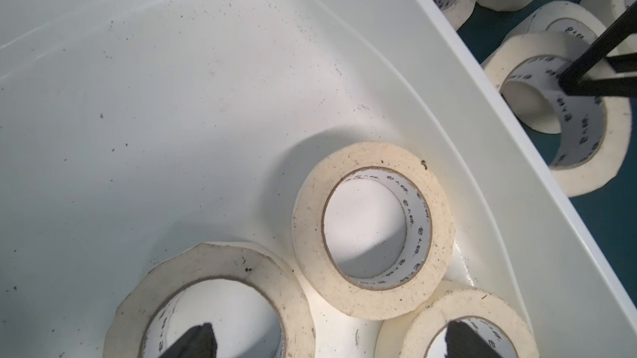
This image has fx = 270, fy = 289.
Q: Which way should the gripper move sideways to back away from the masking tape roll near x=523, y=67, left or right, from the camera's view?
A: left
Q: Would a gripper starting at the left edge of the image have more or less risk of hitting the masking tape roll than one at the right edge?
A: less
